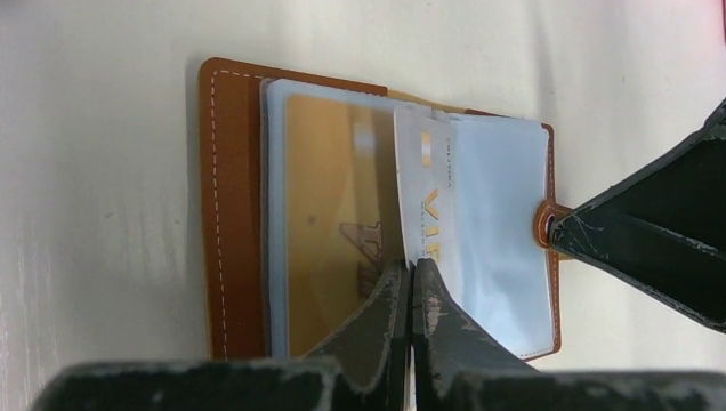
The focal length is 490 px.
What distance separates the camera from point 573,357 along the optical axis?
8.99 inches

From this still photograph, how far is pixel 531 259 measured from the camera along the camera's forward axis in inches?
7.86

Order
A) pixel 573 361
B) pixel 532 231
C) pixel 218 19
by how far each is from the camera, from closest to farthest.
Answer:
1. pixel 218 19
2. pixel 532 231
3. pixel 573 361

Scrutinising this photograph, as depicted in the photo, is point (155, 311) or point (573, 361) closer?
point (155, 311)

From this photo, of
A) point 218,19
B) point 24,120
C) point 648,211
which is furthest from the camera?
point 648,211

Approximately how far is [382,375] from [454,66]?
0.483 ft

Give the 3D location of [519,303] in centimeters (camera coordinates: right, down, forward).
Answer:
(6.5, 4.0, 19.6)

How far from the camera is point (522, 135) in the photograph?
0.643 feet

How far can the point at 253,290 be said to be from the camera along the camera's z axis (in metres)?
0.130

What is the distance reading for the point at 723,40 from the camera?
375mm

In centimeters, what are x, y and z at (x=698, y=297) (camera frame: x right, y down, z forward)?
(11.4, 3.1, 15.5)

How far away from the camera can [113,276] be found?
12.1 cm

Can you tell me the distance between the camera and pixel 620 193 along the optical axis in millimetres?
174

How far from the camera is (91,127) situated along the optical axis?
0.394ft

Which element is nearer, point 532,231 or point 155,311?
point 155,311

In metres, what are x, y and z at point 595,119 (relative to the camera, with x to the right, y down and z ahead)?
(0.123, -0.046, 0.249)

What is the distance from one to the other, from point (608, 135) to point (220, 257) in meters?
0.220

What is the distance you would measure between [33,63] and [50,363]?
0.213ft

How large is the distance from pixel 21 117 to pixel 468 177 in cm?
12.8

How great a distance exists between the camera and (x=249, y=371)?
3.4cm

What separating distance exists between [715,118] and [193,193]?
0.513 ft

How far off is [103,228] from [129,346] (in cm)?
2.8
